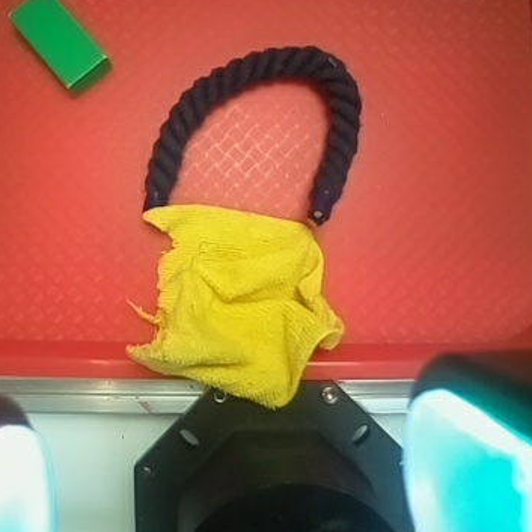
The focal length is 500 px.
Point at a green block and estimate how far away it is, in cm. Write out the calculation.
Position in the image: (59, 38)
Edge pixels: (24, 0), (94, 81)
Size in pixels = √((94 - 24)² + (81 - 0)²) = 107 px
Actual size ≈ 6.3 cm
Depth = focal length × actual size / size in pixels = 500 × 6.3 / 107 = 29.4 cm
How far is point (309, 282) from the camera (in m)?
0.268
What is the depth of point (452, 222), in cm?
28.8
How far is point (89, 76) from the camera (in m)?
0.279
